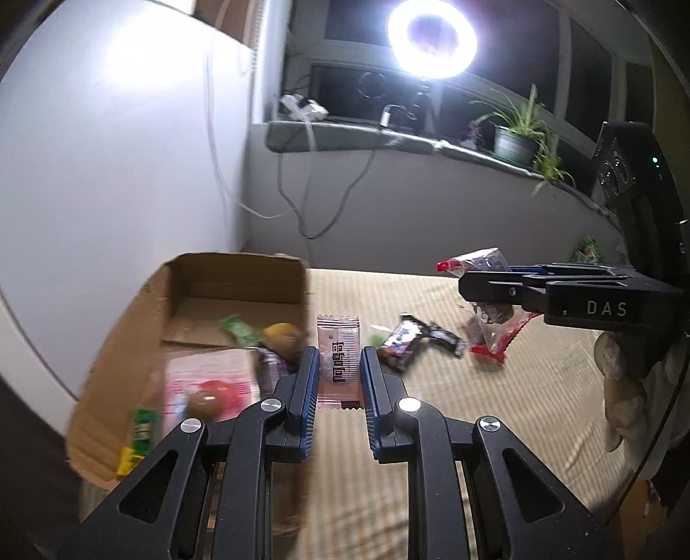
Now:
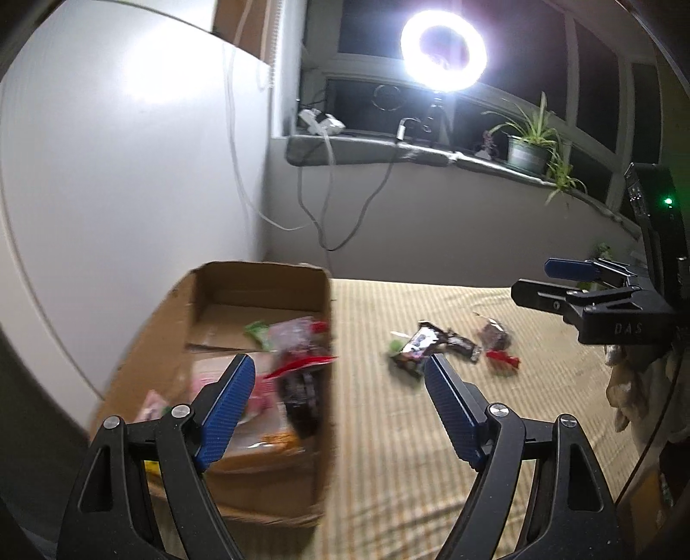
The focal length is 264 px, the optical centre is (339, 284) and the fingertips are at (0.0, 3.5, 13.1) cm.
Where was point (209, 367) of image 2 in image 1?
[183, 366]
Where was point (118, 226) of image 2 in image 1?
[89, 219]
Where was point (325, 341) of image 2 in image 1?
[302, 337]
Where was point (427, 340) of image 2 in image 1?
[410, 334]
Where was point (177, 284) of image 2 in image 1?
[150, 279]
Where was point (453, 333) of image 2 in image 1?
[436, 327]
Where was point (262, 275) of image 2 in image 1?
[238, 266]
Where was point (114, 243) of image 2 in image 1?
[85, 237]
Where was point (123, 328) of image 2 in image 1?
[97, 327]
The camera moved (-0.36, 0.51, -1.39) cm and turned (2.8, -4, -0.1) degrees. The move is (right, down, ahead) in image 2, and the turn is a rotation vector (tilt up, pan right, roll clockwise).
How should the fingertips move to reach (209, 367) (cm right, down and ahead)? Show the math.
Same point in image 1: (183, 366)
Lens distortion: too large to triangulate
Depth ≈ 20.3 cm
Right of the camera ≈ -11.3 cm
Down from the camera ≈ 7.2 cm
Offset = (right, down, depth) - fingertips = (-11.3, 7.2, 20.3) - (0.0, 3.5, 13.1) = (-11.3, 3.7, 7.2) cm
Between the fingers? no
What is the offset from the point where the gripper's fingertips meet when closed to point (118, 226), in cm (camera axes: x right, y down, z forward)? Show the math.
Same point in image 1: (89, 219)
Lens distortion: too large to triangulate
Depth ≈ 18.2 cm
Right of the camera ≈ -21.1 cm
Down from the camera ≈ -5.5 cm
Offset = (right, down, depth) - fingertips = (-21.1, -5.5, 18.2) - (0.0, 3.5, 13.1) = (-21.1, -9.0, 5.1) cm
Between the fingers? no
